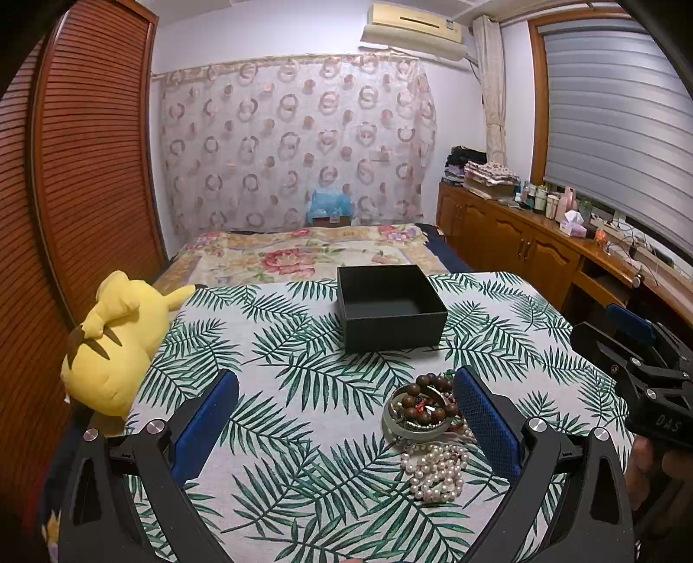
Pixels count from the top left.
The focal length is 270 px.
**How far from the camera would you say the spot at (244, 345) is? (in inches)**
13.2 inches.

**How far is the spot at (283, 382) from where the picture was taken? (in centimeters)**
28.9 centimeters.

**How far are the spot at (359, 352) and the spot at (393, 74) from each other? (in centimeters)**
228.9 centimeters.

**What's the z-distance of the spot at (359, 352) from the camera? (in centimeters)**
33.0 centimeters.

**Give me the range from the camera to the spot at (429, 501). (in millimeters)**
172 millimeters.

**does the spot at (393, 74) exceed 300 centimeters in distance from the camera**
No.

